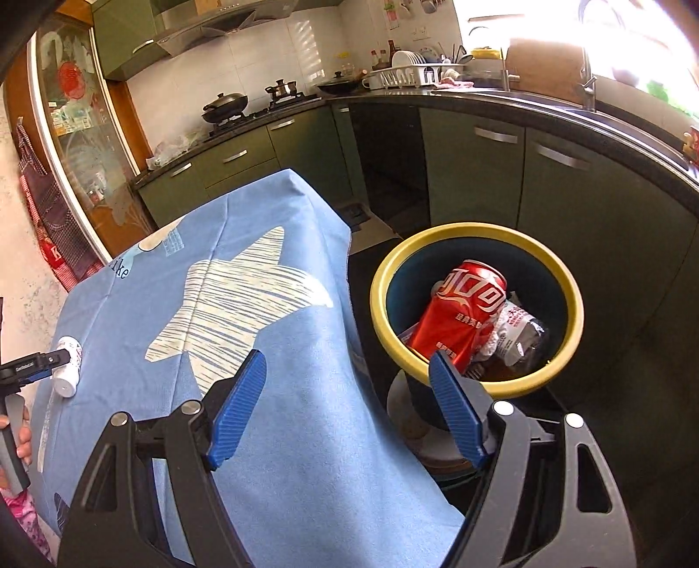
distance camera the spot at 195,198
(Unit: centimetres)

136.2 centimetres

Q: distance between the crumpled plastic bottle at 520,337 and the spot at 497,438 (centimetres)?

21.8 centimetres

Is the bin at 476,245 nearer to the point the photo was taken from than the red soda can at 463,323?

no

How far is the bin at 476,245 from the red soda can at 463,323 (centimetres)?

15.1 centimetres

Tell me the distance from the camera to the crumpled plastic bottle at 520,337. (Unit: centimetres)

23.1 centimetres

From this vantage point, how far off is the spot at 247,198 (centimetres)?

40.5 centimetres

